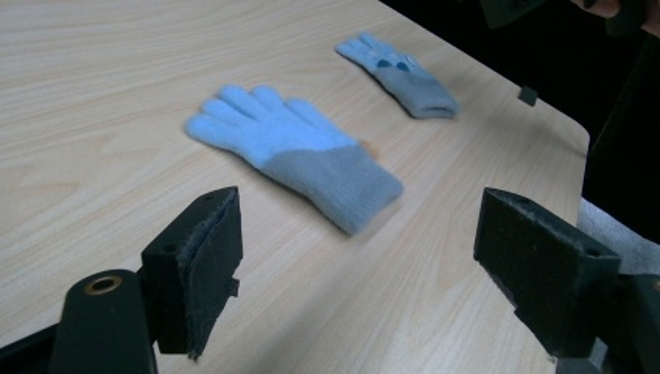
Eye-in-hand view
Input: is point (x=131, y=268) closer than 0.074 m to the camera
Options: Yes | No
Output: No
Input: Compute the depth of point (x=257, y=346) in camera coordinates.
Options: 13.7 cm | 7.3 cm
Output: 13.7 cm
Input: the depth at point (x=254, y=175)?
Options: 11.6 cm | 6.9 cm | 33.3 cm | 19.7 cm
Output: 19.7 cm
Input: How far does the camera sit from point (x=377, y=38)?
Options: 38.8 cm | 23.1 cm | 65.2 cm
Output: 38.8 cm
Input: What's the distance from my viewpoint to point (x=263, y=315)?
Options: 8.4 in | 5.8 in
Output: 5.8 in
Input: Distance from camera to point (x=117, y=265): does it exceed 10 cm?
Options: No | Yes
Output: Yes
